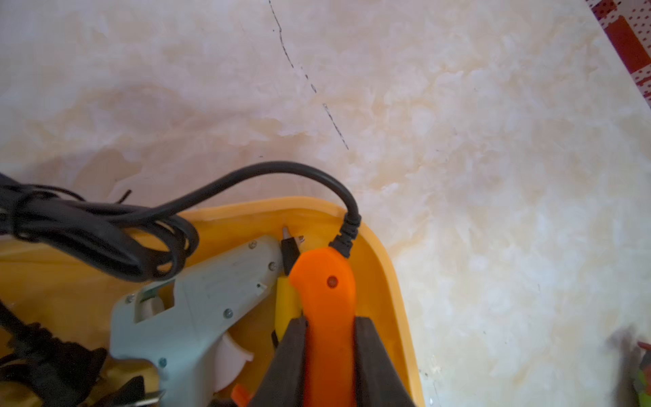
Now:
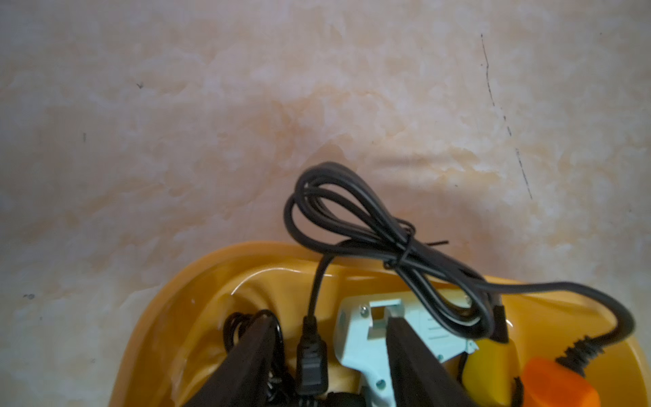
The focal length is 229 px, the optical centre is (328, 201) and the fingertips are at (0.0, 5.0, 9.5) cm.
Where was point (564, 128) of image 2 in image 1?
[373, 71]
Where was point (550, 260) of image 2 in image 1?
[377, 204]
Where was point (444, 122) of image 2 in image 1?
[239, 97]
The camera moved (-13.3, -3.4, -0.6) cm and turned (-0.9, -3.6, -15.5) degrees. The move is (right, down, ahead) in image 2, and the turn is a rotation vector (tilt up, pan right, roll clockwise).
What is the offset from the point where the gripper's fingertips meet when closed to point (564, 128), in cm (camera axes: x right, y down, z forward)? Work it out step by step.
Match in image 1: (373, 71)
Lens distortion: small
Corrected for the turn = (373, 71) rotated by (0.9, 3.6, 15.5) degrees = (423, 83)
Parallax in x = 423 - 564 = -141 px
Pixels from centre = 423 - 328 = 95 px
Depth = (focal length × move right - pixels from centre × move ahead) / parallax = (229 × (-13.3) - 95 × (-0.6)) / (-141) = (-3045.7 - (-57)) / (-141) = -2988.7 / (-141) = 21.2 cm
Right of the camera ≈ 21.9 cm
Down from the camera ≈ -6.4 cm
Offset = (right, down, depth) - fingertips = (21.9, -6.4, 21.2) - (0.0, 5.0, 9.5) = (21.9, -11.4, 11.7) cm
Between the fingers? no
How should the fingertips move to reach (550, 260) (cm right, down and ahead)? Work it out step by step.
Match in image 1: (377, 204)
Lens distortion: small
Corrected for the turn = (377, 204) rotated by (0.9, 3.6, 15.5) degrees = (390, 216)
Parallax in x = 390 - 550 = -160 px
Pixels from centre = 390 - 328 = 62 px
Depth = (focal length × move right - pixels from centre × move ahead) / parallax = (229 × (-13.3) - 62 × (-0.6)) / (-160) = (-3045.7 - (-37.2)) / (-160) = -3008.5 / (-160) = 18.8 cm
Right of the camera ≈ 18.2 cm
Down from the camera ≈ 4.6 cm
Offset = (right, down, depth) - fingertips = (18.2, 4.6, 18.8) - (0.0, 5.0, 9.5) = (18.2, -0.4, 9.3) cm
Between the fingers? no
